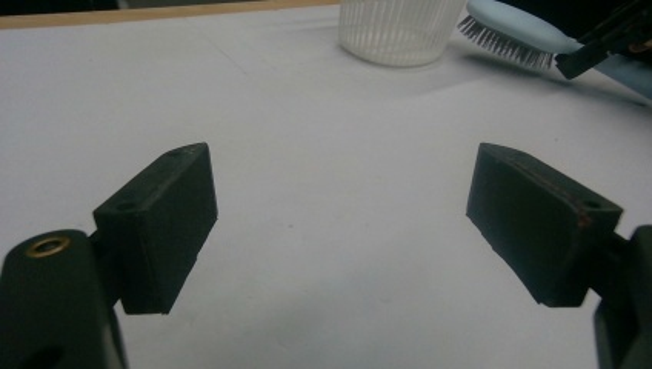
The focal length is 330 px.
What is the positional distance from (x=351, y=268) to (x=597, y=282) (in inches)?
4.27

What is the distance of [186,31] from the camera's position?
356mm

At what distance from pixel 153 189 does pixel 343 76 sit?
0.919 feet

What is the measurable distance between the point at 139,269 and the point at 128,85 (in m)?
0.24

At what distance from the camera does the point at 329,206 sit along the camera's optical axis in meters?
0.20

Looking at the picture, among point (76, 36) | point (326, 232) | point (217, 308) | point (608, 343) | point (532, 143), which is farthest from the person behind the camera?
point (76, 36)

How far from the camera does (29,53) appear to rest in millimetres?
276

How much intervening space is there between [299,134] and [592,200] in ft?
0.64

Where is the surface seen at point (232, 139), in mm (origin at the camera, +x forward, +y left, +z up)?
(230, 64, 32)

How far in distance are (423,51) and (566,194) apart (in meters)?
0.32

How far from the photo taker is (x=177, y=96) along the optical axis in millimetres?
260

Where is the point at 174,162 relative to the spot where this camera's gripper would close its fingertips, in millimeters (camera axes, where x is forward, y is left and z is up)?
(-20, 45, 1)

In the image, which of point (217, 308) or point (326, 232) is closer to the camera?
point (217, 308)

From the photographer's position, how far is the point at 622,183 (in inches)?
10.18

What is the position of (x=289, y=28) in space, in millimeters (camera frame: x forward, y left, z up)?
(403, 44, 190)

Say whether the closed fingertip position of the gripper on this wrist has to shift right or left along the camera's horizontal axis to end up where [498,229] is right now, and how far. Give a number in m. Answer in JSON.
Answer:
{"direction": "right", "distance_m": 0.044}

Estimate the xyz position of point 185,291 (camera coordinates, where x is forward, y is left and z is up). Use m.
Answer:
(0.145, 0.062, -0.046)

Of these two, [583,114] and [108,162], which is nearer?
[108,162]

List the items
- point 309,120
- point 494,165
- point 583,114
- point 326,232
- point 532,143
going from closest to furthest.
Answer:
point 494,165 < point 326,232 < point 309,120 < point 532,143 < point 583,114

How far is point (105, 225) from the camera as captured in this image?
6.7 cm

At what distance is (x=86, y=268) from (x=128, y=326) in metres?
0.09

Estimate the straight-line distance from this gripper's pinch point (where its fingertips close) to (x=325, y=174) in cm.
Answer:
10.8

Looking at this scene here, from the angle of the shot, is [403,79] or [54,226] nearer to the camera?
[54,226]

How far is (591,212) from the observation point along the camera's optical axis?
6.8cm

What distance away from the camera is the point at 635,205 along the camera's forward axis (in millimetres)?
240

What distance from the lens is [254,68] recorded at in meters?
0.31

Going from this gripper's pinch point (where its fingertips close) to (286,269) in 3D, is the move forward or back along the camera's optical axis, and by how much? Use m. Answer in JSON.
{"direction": "forward", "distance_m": 0.053}
